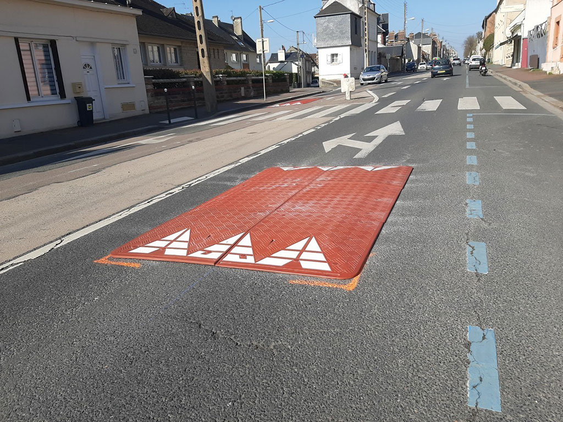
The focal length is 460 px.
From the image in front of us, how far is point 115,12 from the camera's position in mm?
19500

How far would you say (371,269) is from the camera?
12.2 feet

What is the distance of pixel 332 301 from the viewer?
3.25 metres

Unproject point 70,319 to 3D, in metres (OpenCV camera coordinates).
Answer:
(-1.50, 0.77, 3.25)

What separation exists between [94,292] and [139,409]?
1544mm

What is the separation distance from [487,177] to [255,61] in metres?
54.0

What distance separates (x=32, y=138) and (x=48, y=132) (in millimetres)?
1483

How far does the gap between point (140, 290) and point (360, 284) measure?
1.71 m

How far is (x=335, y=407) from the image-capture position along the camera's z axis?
7.43 feet

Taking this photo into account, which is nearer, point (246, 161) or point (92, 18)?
point (246, 161)

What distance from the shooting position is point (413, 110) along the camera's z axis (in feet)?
51.0

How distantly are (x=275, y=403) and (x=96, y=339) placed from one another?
135cm

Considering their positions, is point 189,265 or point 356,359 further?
point 189,265

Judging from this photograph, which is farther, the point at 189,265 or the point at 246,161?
the point at 246,161

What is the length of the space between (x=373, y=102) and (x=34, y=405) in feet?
64.0

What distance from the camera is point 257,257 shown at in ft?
13.2

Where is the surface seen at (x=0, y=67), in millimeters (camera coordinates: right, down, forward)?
(-9233, -4720, 15055)

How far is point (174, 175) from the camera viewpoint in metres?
8.02

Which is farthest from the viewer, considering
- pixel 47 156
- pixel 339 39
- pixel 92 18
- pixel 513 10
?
pixel 513 10

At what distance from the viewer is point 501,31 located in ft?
246

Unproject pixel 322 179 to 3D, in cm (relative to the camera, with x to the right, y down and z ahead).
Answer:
(60, -46, 675)

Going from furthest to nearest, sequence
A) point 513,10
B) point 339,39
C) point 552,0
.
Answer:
point 513,10, point 339,39, point 552,0

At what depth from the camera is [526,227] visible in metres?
4.46
